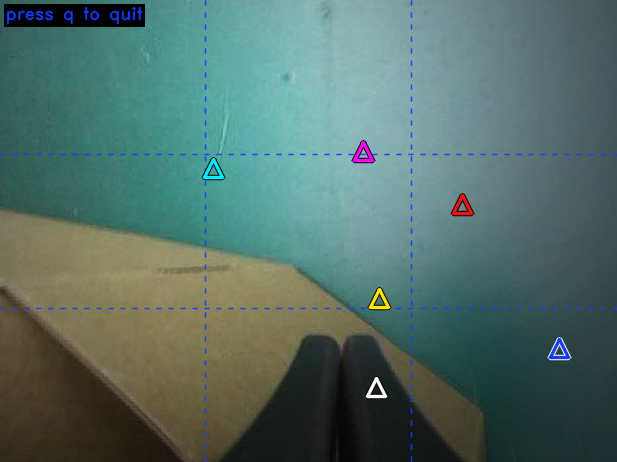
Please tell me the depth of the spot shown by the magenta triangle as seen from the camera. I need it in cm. The spot shown by the magenta triangle sits about 30.5 cm away.
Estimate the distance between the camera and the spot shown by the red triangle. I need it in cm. I'd estimate 29.1 cm.
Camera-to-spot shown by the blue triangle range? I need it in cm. Estimated at 27.5 cm.
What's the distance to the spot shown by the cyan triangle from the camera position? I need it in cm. Looks like 32.2 cm.
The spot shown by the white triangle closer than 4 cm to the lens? no
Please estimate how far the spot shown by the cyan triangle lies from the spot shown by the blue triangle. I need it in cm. Somewhere around 17.6 cm.
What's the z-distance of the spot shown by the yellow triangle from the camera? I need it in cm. I'd estimate 29.6 cm.
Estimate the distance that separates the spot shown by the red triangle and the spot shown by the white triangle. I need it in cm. I get 20.4 cm.
